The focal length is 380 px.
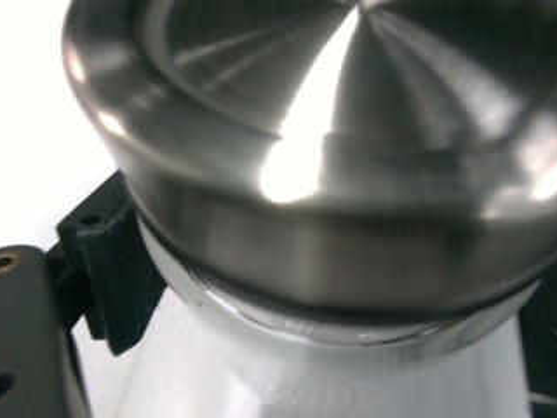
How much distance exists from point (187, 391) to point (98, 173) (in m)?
0.151

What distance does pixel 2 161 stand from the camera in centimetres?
26.0

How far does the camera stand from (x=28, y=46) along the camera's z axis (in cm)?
33.1

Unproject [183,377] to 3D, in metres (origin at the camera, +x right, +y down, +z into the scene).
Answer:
(-0.046, 0.083, 0.189)

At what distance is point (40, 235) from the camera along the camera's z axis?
229mm

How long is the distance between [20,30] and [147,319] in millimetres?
367

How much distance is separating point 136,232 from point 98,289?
14mm

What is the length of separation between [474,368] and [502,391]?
1.6 cm

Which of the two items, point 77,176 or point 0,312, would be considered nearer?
point 0,312

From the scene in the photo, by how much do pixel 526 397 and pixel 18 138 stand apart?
350 mm

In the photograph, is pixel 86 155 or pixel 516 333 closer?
pixel 516 333

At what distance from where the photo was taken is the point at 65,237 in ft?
0.249

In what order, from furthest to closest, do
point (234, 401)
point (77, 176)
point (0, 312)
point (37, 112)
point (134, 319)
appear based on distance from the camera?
point (37, 112), point (77, 176), point (234, 401), point (134, 319), point (0, 312)

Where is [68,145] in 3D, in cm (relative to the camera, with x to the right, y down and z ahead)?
(-14.3, -4.4, 26.8)

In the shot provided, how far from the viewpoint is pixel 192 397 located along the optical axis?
184 mm

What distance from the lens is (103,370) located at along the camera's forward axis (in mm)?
190

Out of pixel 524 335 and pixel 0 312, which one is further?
pixel 524 335

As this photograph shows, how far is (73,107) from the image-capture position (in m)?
0.288

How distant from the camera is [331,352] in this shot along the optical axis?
0.231 ft

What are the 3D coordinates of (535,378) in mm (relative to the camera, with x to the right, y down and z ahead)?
(134, 89, 186)

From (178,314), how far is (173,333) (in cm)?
1.0

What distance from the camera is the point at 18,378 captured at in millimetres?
51

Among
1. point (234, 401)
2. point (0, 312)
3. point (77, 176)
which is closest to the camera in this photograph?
point (0, 312)
